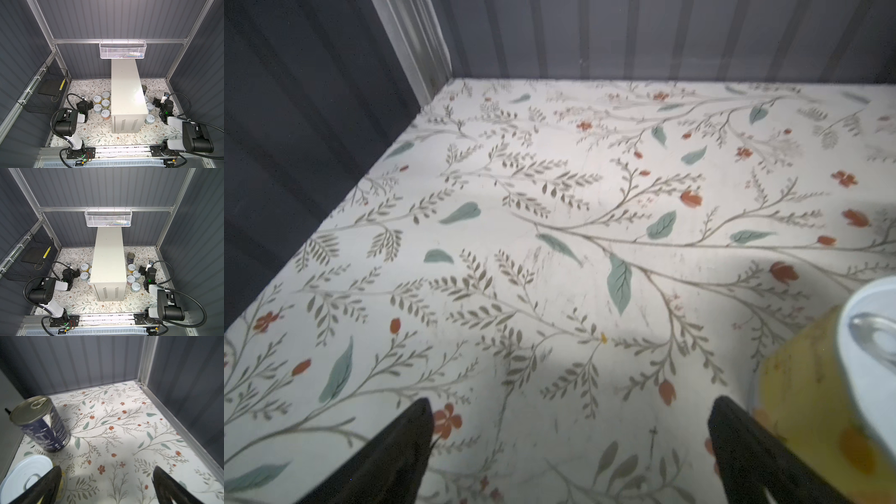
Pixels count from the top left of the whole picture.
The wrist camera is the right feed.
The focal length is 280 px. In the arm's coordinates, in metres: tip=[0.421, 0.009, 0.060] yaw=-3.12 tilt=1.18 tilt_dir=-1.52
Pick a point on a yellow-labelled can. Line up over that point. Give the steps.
Yellow-labelled can: pixel (821, 414)
Where the gripper would land: (576, 441)
Gap right in the picture: about 0.080 m
Gap up in the picture: about -0.002 m
Picture right, in the arm's axes = (cos(yaw), sin(yaw)) = (cos(-3.12), sin(-3.12)) = (-1.000, -0.022)
Picture up, in the arm's axes = (-sin(yaw), cos(yaw)) = (0.022, -1.000)
Move = gap right * picture right + gap up * picture up = 0.080 * (-1.000, -0.022) + (-0.002) * (0.022, -1.000) = (-0.080, 0.000) m
Target = tip + move = (0.421, 0.009) + (-0.080, 0.000) = (0.341, 0.009) m
Length of the move = sqrt((-0.080)^2 + 0.000^2) = 0.080 m
Lined up before the move (within 0.02 m)? 0.080 >= 0.02, so no
